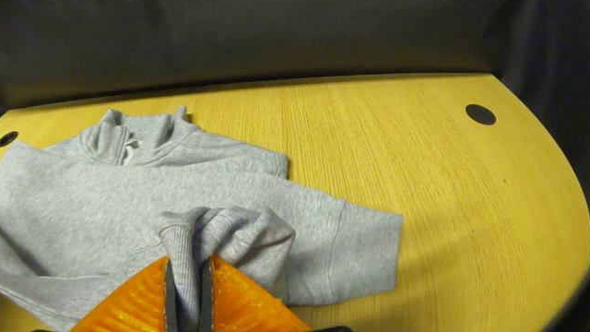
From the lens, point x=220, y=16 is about 38 centimeters away.
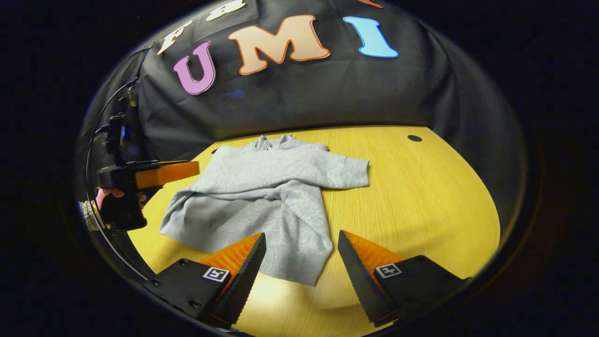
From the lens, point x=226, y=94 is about 54 centimeters away.
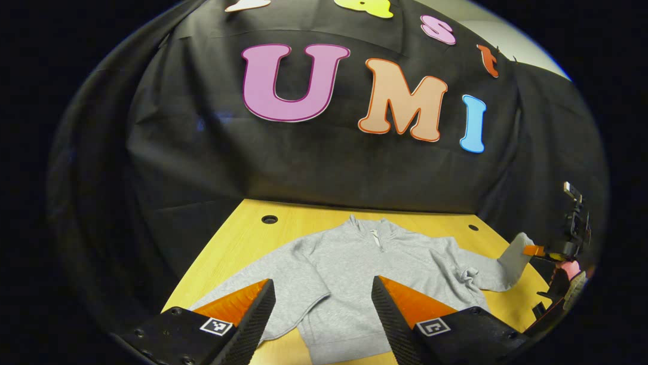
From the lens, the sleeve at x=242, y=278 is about 31 centimeters away.
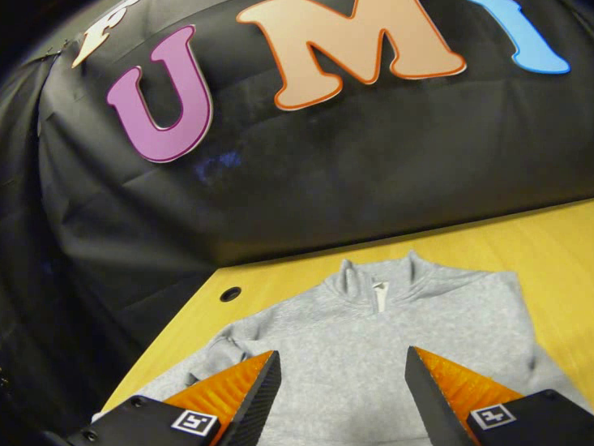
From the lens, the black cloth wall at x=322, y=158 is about 48 centimeters away.
